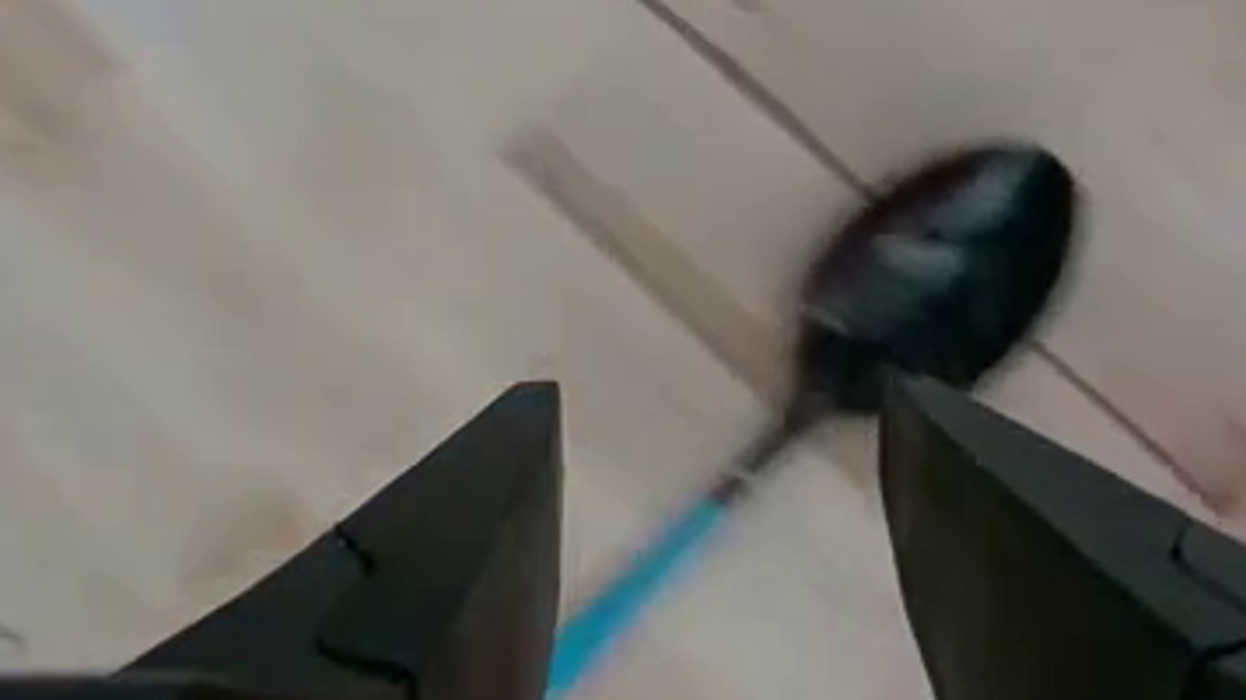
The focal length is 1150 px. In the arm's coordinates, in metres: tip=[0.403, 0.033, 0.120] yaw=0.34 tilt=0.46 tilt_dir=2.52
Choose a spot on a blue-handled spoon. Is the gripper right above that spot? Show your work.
Blue-handled spoon: pixel (901, 309)
Spot straight below the gripper: (850, 353)
Offset right in the image ≈ 0.010 m
Offset up in the image ≈ 0.009 m
Image right, in the arm's axes = (cos(yaw), sin(yaw)) = (cos(0.34), sin(0.34)) = (0.943, 0.333)
Image up, in the arm's axes = (-sin(yaw), cos(yaw)) = (-0.333, 0.943)
Move = offset right × image right + offset up × image up = 0.010 × (0.943, 0.333) + 0.009 × (-0.333, 0.943) = (0.006, 0.012) m
New position = tip + move = (0.403, 0.033) + (0.006, 0.012) = (0.409, 0.045) m
Length of the move = √(0.006² + 0.012²) = 0.013 m
Lined up (within 0.02 m)? 0.013 < 0.02, so yes
